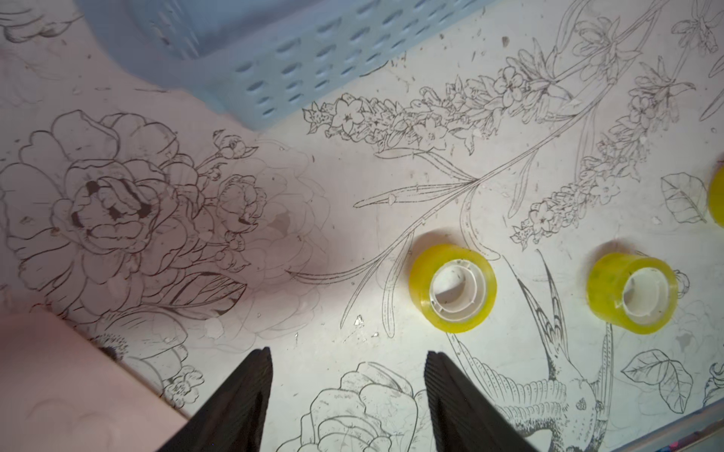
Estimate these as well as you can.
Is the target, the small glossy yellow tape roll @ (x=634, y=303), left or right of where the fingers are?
right
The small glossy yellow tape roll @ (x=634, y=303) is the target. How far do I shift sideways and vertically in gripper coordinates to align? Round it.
right 20 centimeters, then down 4 centimeters
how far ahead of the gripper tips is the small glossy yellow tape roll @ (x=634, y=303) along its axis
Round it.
around 7 centimeters
